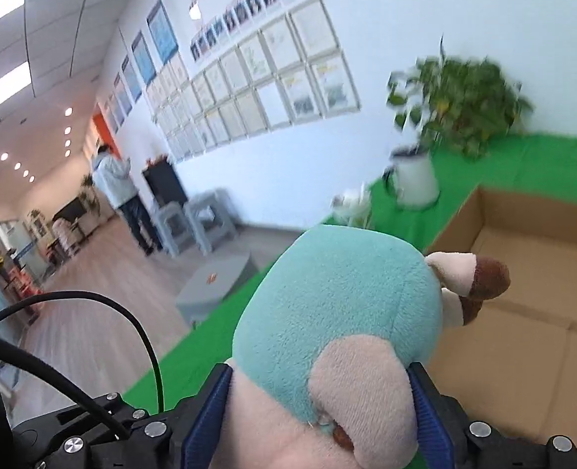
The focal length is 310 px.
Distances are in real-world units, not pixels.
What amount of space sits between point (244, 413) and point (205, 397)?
1.6 centimetres

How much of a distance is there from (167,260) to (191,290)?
84.72 inches

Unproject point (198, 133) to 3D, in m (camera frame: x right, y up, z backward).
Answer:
(-0.882, 1.008, -2.803)

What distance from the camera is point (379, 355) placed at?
90 millimetres

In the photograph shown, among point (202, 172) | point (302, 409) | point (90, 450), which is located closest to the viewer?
point (90, 450)

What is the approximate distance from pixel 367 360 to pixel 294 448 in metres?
0.04

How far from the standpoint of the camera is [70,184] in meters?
5.49

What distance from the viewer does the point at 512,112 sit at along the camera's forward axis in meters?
0.79

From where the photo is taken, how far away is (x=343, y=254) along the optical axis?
121 millimetres

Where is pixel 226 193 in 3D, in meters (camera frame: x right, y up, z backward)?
(-0.626, 0.423, -3.014)

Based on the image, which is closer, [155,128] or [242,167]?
[242,167]

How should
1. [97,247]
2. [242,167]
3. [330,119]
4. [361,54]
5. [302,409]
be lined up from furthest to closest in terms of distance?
[97,247], [242,167], [330,119], [361,54], [302,409]

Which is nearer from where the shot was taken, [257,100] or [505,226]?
[505,226]

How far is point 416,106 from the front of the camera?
3.383 ft

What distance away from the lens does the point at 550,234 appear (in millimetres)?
345

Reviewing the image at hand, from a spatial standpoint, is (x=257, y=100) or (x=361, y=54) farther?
(x=257, y=100)

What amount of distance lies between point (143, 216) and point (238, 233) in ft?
5.00

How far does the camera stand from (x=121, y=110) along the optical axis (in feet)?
13.61

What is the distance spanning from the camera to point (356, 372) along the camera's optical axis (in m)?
0.09

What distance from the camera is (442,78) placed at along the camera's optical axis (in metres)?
0.93

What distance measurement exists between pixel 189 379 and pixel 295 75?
1687 millimetres

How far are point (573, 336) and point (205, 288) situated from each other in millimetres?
1347

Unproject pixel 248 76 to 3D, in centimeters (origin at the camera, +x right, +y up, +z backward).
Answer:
(-29.4, 110.6, -189.7)
